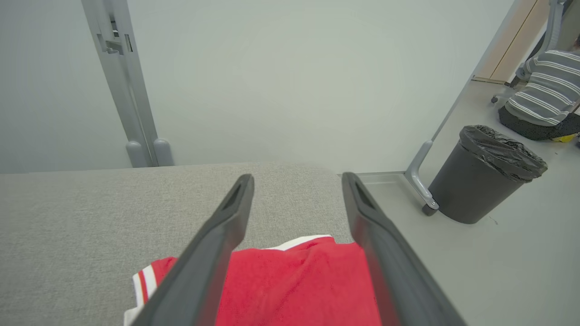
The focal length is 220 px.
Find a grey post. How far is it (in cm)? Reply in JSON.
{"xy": [120, 81], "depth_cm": 50.6}
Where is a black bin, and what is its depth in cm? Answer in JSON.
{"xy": [480, 185], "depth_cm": 81.2}
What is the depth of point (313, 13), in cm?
53.5
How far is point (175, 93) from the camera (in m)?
0.557
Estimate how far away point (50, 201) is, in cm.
27.9
